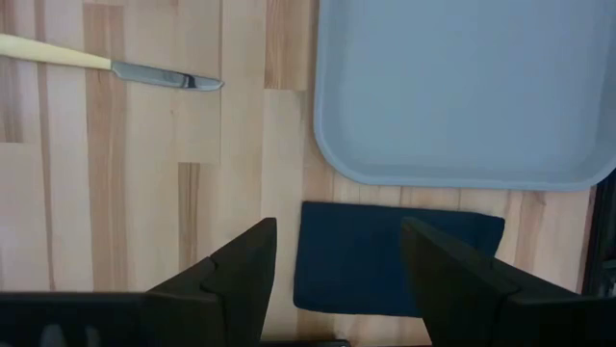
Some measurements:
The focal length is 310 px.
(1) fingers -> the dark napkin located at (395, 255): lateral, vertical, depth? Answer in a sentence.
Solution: The move is 8.6 centimetres right, 15.2 centimetres down and 20.0 centimetres forward.
